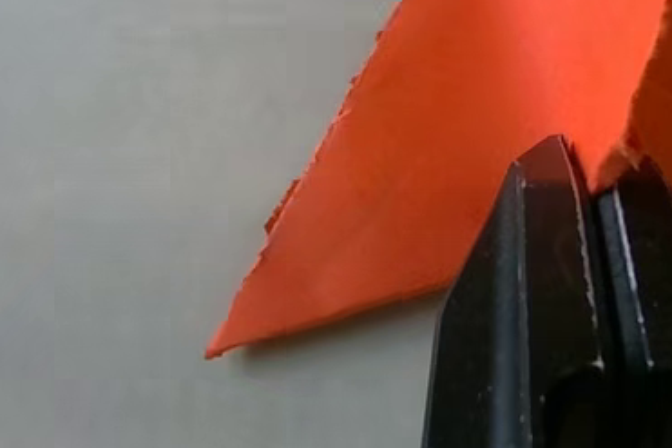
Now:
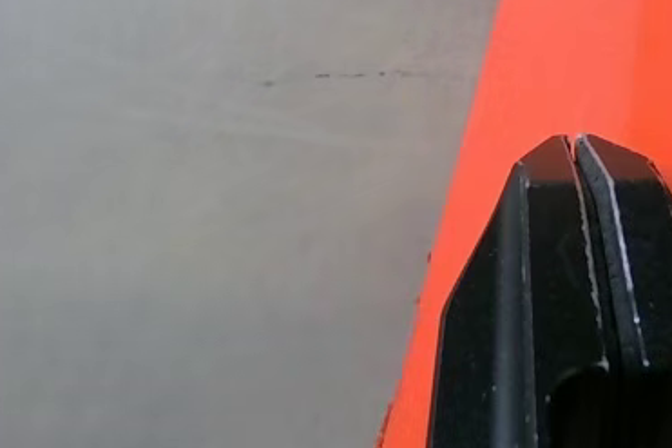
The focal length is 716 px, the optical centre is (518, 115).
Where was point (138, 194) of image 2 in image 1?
[155, 105]
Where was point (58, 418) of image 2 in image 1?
[124, 328]
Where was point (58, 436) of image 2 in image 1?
[128, 344]
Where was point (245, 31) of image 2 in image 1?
out of view
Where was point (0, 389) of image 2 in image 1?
[66, 309]
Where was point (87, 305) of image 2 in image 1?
[128, 220]
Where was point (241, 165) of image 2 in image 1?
[250, 57]
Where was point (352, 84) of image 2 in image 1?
out of view
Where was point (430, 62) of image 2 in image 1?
out of view
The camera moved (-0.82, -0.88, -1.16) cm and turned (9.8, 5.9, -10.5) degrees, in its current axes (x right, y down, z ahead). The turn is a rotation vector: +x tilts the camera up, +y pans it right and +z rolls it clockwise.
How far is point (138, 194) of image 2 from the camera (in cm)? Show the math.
Match in image 1: (155, 105)
Lens distortion: small
Without the rotation = (155, 105) rotated by (-9.8, -5.9, 10.5) degrees = (52, 153)
Parallax in x = 52 - 138 = -86 px
Pixels from centre = 52 - 518 = -466 px
Depth = (focal length * move right - pixels from centre * move ahead) / parallax = (716 * (-0.82) - (-466) * (-1.16)) / (-86) = (-587.12 - 540.56) / (-86) = -1127.68 / (-86) = 13.1 cm
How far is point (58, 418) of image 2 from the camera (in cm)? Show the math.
Match in image 1: (124, 328)
Lens distortion: too large to triangulate
Estimated depth ≈ 11.1 cm
